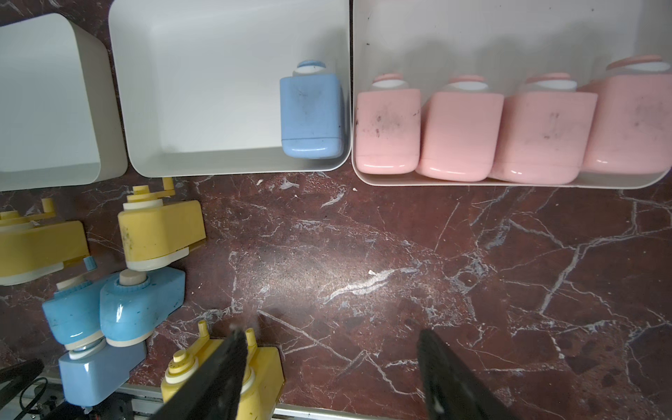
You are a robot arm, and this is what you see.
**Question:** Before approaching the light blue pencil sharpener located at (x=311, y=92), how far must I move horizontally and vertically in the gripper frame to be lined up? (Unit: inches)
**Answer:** Move 0.7in to the left and 3.1in up.

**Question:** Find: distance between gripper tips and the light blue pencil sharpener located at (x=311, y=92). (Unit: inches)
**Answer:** Estimated at 7.0in.

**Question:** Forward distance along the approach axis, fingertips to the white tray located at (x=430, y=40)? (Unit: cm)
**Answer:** I'd say 23.1cm.

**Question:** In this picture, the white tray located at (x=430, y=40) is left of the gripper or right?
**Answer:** Pretty sure it's right.

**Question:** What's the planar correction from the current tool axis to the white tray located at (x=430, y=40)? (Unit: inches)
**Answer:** Go 4.0in to the right and 4.9in up.

